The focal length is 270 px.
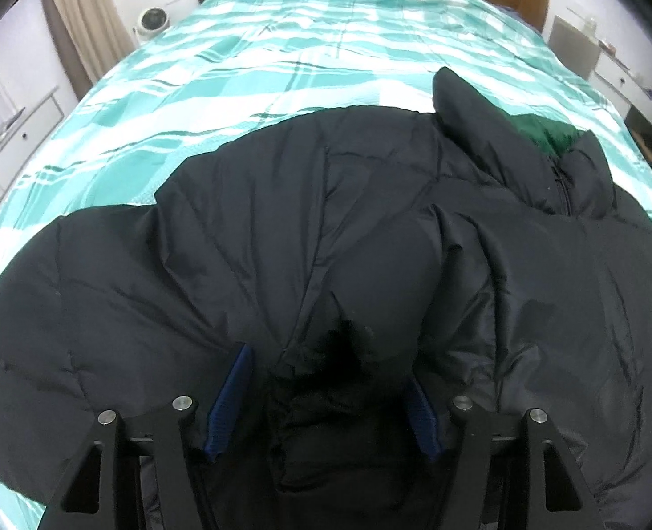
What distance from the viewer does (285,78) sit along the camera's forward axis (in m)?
0.25

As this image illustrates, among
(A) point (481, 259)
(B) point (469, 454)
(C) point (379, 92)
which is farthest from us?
(C) point (379, 92)

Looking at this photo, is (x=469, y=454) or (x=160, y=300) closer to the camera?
(x=469, y=454)

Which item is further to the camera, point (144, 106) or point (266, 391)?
point (144, 106)

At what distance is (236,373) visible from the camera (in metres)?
0.09

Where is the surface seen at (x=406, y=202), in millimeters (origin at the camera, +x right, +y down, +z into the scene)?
(38, -29, 123)

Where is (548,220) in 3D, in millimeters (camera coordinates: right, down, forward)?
(135, -28, 124)

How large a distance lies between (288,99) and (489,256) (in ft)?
0.72

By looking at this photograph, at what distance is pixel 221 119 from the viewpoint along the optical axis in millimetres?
211

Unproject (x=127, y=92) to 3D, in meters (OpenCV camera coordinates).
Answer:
(-0.312, -0.282, 0.285)

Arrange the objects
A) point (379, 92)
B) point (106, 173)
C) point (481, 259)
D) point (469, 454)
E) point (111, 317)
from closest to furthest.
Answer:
point (469, 454) < point (111, 317) < point (481, 259) < point (106, 173) < point (379, 92)

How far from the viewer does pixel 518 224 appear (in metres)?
0.12

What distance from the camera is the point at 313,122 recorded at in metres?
0.15

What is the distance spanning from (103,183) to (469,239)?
0.28 metres

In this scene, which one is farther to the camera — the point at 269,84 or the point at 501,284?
the point at 269,84

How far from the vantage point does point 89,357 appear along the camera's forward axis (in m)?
0.08

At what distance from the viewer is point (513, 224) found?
120 millimetres

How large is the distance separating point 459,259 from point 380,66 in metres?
0.31

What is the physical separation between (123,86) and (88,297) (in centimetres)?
48.3

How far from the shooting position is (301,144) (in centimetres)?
13.8

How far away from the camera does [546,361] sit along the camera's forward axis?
0.281ft

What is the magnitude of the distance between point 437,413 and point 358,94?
265 mm

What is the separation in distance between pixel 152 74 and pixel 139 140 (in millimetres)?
253
